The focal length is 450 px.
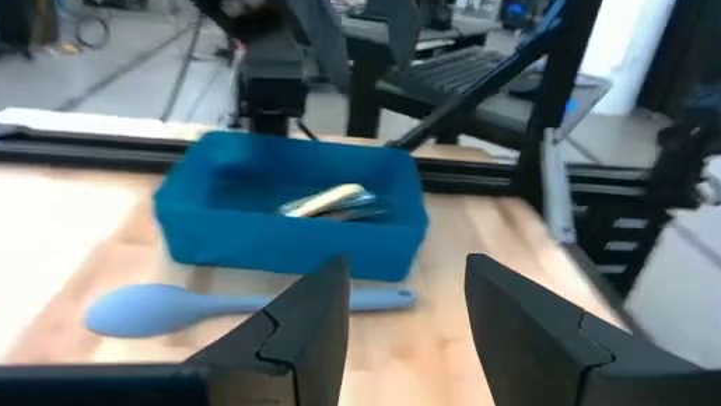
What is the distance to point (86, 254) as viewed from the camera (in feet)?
1.408

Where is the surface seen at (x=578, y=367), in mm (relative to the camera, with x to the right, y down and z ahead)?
(29, 22, 60)

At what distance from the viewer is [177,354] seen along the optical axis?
0.340 meters

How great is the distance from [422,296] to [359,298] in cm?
6.6

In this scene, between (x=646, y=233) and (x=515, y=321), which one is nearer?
(x=515, y=321)

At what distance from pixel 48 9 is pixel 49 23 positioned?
110 mm

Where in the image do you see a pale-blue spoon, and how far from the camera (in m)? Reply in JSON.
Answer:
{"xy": [182, 308], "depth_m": 0.371}

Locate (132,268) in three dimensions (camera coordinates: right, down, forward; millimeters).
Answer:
(-209, 60, 419)

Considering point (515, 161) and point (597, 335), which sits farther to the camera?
point (515, 161)

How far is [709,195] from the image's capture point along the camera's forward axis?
0.691 meters

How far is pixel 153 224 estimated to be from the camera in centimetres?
48.2

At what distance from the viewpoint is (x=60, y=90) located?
10.061ft

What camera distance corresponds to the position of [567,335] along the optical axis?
0.066 meters

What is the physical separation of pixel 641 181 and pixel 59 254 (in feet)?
2.562

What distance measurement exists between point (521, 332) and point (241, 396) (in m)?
0.052

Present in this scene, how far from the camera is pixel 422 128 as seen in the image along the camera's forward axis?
58.8 cm

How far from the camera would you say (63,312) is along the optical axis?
364mm

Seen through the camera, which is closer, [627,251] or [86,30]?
[627,251]
